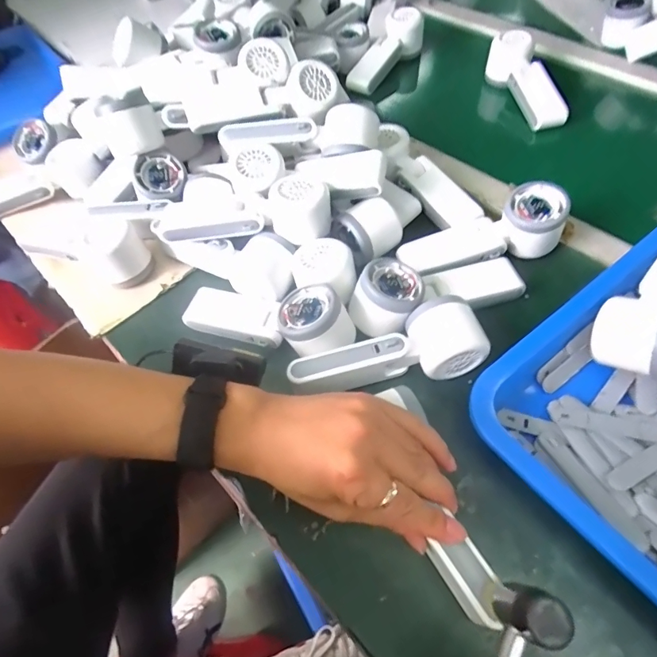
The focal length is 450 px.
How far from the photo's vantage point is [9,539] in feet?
1.631

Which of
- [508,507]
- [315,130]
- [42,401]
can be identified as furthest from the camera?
[315,130]

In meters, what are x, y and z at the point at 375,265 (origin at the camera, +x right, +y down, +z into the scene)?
(0.042, -0.056, 0.399)

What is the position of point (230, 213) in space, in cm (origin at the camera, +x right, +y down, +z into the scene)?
(-9.6, -11.3, 43.6)

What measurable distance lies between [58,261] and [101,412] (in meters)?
0.305

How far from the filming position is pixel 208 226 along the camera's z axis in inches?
17.19

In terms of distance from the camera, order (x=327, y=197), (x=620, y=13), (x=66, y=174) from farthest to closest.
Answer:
(x=620, y=13)
(x=66, y=174)
(x=327, y=197)

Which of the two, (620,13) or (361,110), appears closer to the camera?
(361,110)

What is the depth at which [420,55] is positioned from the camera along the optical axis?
0.731 m

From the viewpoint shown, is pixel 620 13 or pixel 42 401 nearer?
pixel 42 401

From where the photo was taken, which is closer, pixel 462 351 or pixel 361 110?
pixel 462 351

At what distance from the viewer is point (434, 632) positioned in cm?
29.2

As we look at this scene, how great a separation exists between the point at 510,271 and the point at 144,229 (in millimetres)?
400

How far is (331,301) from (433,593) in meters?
0.227

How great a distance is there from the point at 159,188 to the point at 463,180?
0.377 m

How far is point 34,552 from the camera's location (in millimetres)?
496

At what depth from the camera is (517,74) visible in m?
0.618

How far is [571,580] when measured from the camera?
305 millimetres

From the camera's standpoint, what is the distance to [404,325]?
1.275 feet

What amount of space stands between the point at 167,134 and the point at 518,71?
18.88 inches

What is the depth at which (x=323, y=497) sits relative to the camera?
0.273 m

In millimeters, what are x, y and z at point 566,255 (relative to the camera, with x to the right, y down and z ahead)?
(249, -76, 467)

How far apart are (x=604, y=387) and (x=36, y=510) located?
60.2cm
